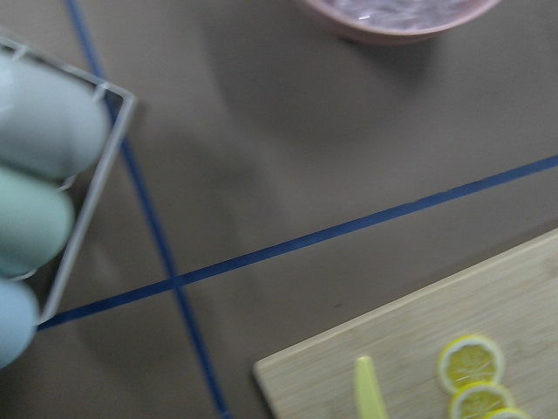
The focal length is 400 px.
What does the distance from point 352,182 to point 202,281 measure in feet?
0.54

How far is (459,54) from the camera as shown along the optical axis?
0.37 m

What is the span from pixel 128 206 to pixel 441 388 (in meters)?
0.33

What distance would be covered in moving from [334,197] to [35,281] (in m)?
0.29

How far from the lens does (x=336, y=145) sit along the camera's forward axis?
37.0 centimetres

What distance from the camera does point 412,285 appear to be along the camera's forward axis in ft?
1.23

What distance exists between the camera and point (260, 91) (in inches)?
14.45

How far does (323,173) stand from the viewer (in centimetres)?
37.0

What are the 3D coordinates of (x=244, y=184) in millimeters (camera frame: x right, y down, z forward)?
(-32, -24, 370)

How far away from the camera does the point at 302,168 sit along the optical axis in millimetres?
370

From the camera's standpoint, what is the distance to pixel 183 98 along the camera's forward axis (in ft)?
1.20

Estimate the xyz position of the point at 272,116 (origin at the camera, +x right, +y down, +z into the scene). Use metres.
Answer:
(-0.006, -0.086, 0.368)

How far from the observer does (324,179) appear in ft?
1.22

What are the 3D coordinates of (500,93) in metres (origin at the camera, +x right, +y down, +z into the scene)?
(0.203, -0.107, 0.370)

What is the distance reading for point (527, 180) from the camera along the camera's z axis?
14.68 inches

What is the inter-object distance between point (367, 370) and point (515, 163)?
0.23m

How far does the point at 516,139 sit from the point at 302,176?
7.85 inches

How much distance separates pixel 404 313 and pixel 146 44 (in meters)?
0.33
